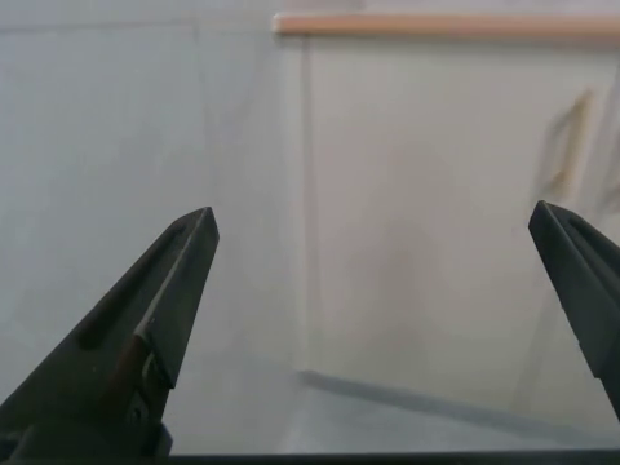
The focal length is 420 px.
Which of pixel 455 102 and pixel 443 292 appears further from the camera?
pixel 443 292

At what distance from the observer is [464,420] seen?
83.1cm

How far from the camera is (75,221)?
0.342m

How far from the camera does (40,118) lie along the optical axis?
0.307 meters

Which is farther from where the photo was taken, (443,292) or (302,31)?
(443,292)

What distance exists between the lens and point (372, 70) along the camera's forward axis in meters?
0.536

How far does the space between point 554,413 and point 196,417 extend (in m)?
0.599

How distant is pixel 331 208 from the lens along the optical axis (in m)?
0.647

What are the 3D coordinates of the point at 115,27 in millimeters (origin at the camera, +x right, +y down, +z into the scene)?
(-153, -163, 351)

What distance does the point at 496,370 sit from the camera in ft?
2.269

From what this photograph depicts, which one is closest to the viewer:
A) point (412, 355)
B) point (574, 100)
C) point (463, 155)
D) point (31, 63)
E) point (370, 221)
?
point (31, 63)

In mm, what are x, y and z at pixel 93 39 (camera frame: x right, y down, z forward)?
(-162, -146, 335)

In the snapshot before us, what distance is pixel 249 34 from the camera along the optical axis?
0.511 m

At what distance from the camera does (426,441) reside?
2.669ft

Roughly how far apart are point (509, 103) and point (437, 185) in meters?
0.137

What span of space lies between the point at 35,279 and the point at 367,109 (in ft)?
1.360

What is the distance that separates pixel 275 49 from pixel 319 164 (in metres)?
0.163
